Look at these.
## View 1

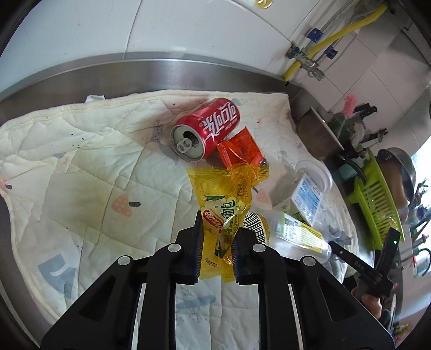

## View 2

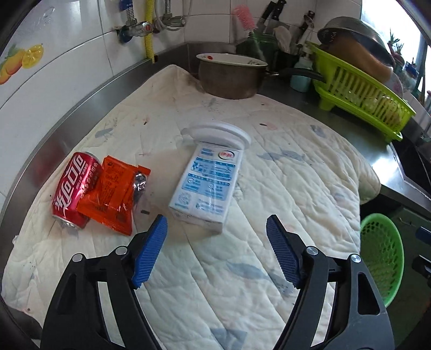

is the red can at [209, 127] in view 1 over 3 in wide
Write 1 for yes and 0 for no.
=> 0
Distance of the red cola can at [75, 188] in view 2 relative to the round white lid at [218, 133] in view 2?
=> 8.3 in
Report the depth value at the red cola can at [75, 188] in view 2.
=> 6.6 in
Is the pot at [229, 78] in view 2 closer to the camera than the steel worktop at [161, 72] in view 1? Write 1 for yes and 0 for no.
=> 0
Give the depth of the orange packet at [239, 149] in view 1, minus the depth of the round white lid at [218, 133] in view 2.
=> 1.2 in
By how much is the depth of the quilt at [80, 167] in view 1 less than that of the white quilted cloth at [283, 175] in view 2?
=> 4.1 in
